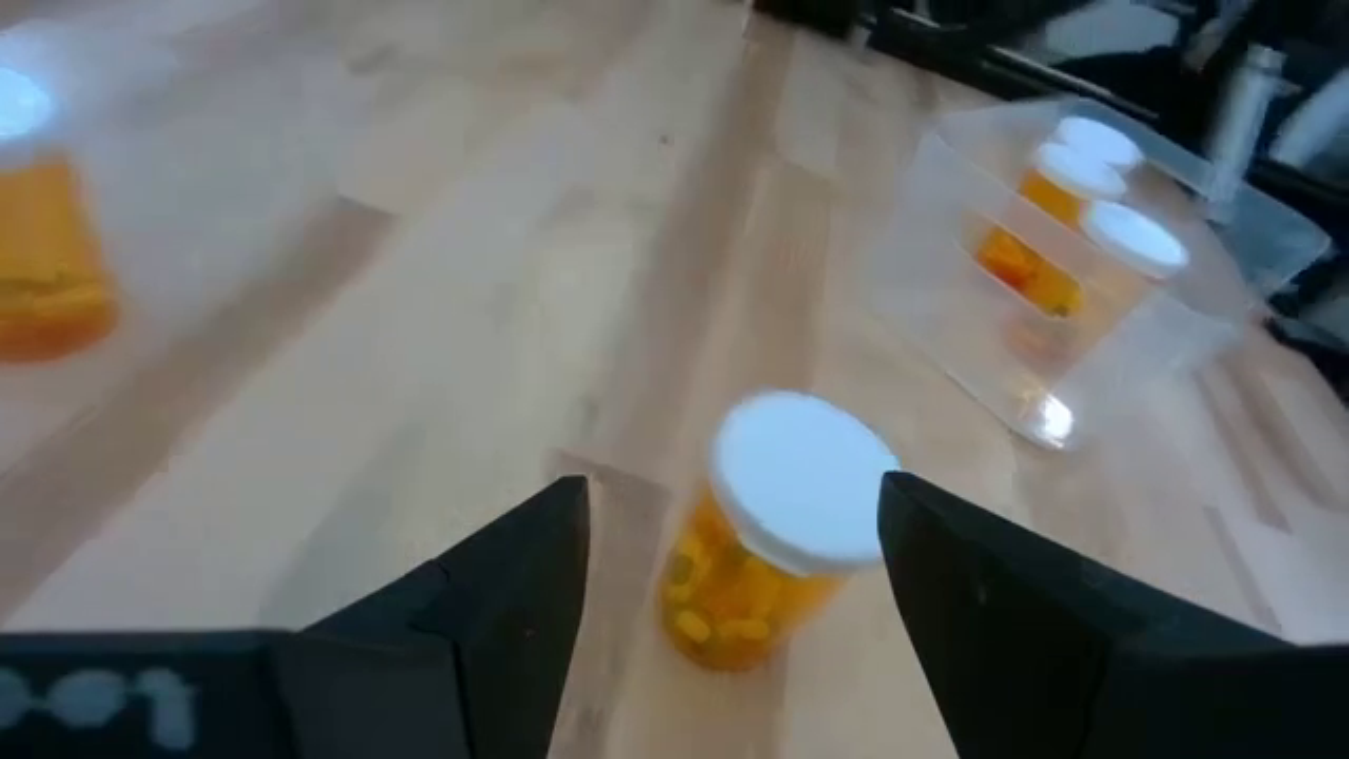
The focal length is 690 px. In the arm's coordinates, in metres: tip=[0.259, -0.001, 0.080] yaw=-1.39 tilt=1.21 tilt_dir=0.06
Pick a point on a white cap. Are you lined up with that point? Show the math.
White cap: pixel (804, 460)
Where the gripper would land if lowered straight down: (608, 731)
Gap right in the image ≈ 0.026 m
Gap up in the image ≈ 0.036 m
Image right, in the arm's axes = (cos(yaw), sin(yaw)) = (cos(-1.39), sin(-1.39)) = (0.180, -0.984)
Image up, in the arm's axes = (-sin(yaw), cos(yaw)) = (0.984, 0.180)
Move = gap right × image right + gap up × image up = 0.026 × (0.180, -0.984) + 0.036 × (0.984, 0.180) = (0.040, -0.019) m
Target = tip + move = (0.259, -0.001) + (0.040, -0.019) = (0.299, -0.020) m
Length of the move = √(0.040² + (-0.019)²) = 0.044 m
Lined up (within 0.02 m)? 0.044 ≥ 0.02, so no
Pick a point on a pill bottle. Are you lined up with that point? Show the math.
Pill bottle: pixel (774, 540)
Where the gripper would land if lowered straight down: (608, 731)
Gap right in the image ≈ 0.018 m
Gap up in the image ≈ 0.015 m
Image right, in the arm's axes = (cos(yaw), sin(yaw)) = (cos(-1.39), sin(-1.39)) = (0.180, -0.984)
Image up, in the arm's axes = (-sin(yaw), cos(yaw)) = (0.984, 0.180)
Move = gap right × image right + gap up × image up = 0.018 × (0.180, -0.984) + 0.015 × (0.984, 0.180) = (0.018, -0.015) m
Target = tip + move = (0.259, -0.001) + (0.018, -0.015) = (0.277, -0.016) m
Length of the move = √(0.018² + (-0.015)²) = 0.023 m
Lined up (within 0.02 m)? 0.023 ≥ 0.02, so no
